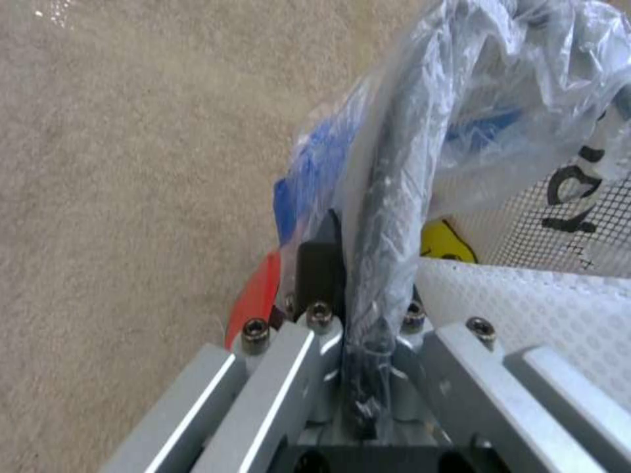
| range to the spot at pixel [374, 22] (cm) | 59.4 |
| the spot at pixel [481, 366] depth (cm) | 7.4 |
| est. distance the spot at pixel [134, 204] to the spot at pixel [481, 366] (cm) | 34.5 |
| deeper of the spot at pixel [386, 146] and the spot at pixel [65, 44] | spot at pixel [65, 44] |
